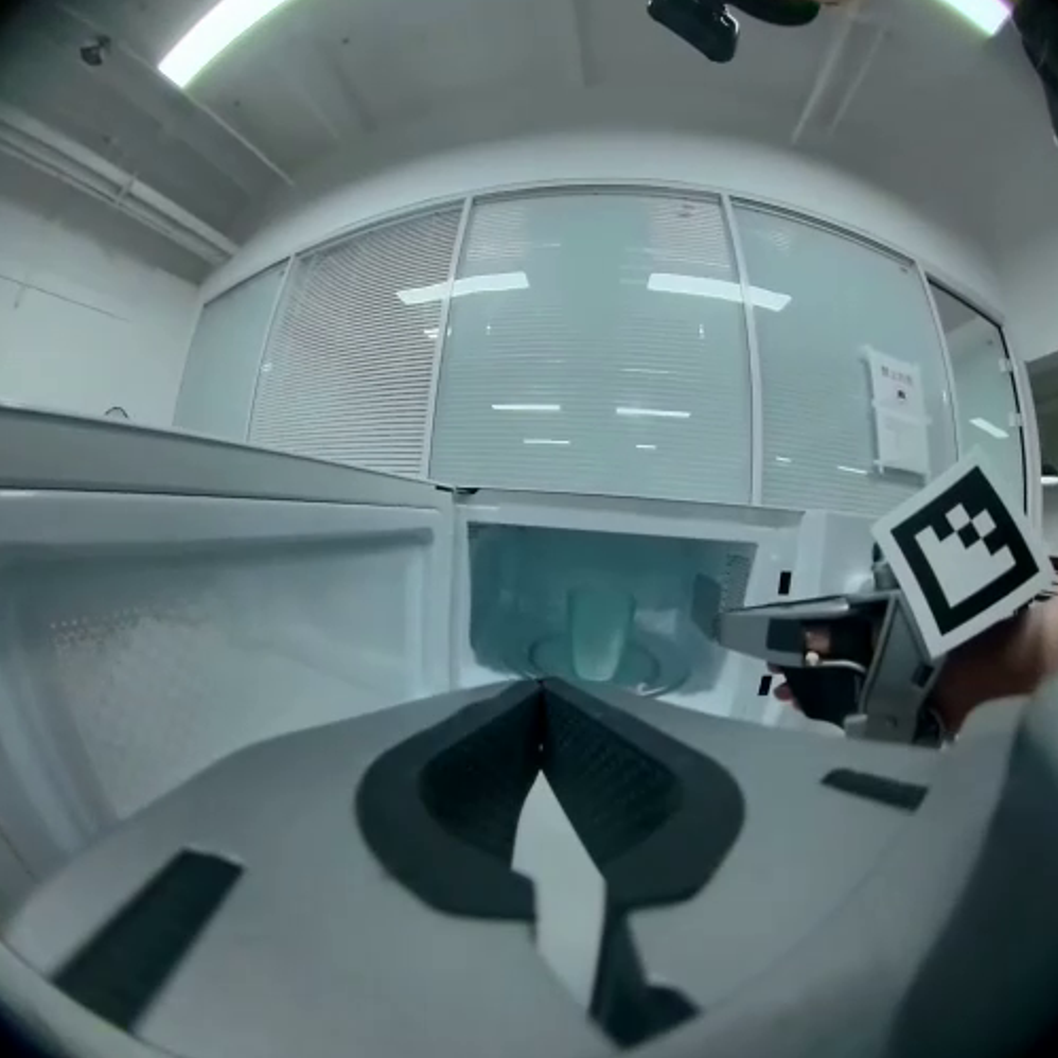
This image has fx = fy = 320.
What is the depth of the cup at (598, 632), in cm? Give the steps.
Physical span ≈ 6.4 cm
Opposite edges: (569, 632), (628, 632)
Apparent span = 628 − 569 = 59 px
Depth = focal length × physical span / apparent span = 320 × 6.4 / 59 = 34.7 cm
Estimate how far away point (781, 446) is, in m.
0.875
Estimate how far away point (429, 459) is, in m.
1.061
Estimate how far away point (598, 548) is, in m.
0.319
